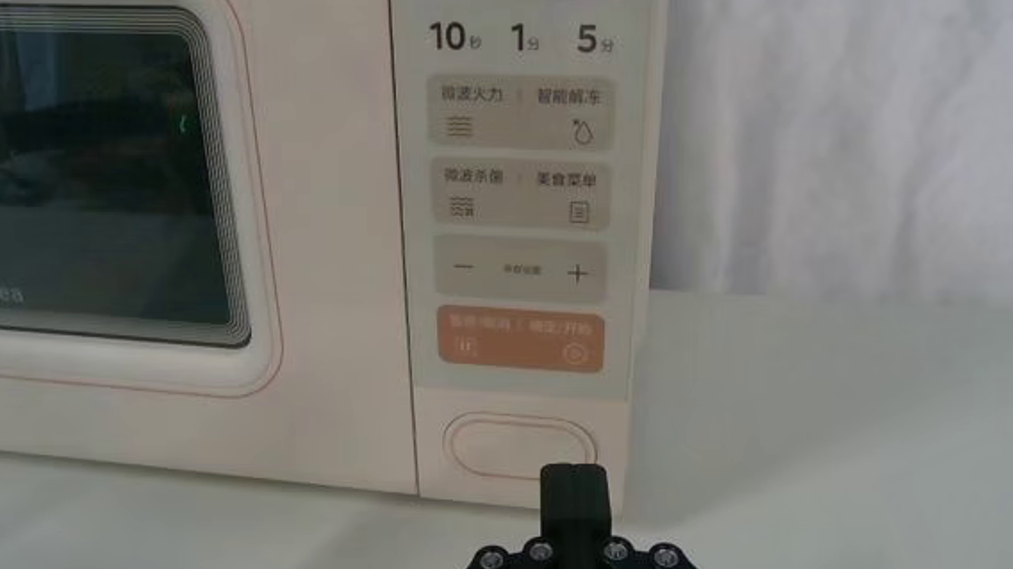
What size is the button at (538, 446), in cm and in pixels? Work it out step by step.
Actual span ≈ 5.8 cm
Opposite edges: (444, 446), (594, 446)
Span in pixels = 594 - 444 = 150 px
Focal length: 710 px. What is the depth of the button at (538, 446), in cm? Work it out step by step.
Distance from the camera = focal length · actual span / span in pixels = 710 · 5.8 / 150 = 27.5 cm
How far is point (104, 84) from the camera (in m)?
0.242
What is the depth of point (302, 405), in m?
0.276
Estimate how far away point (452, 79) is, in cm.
22.1
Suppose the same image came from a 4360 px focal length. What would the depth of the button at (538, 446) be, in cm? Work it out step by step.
Distance from the camera = focal length · actual span / span in pixels = 4360 · 5.8 / 150 = 168.6 cm
